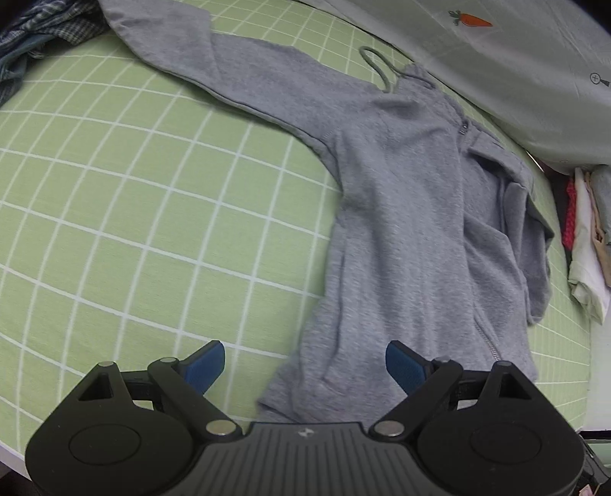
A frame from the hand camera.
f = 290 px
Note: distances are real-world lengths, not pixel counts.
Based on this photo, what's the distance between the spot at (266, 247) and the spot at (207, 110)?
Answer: 5 in
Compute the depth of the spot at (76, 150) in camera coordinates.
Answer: 6 in
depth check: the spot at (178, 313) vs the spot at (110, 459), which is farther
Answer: the spot at (178, 313)
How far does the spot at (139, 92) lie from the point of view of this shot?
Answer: 7 in
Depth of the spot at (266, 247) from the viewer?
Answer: 8 in
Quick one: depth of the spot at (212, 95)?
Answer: 8 in
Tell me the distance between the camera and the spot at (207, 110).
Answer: 8 in
